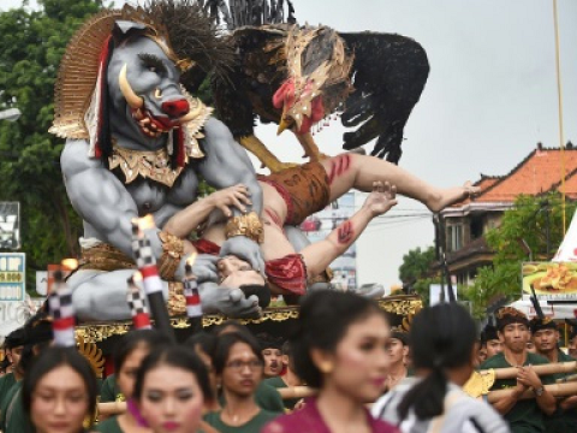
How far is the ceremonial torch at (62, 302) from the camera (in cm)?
777.7
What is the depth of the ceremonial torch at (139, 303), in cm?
919.9
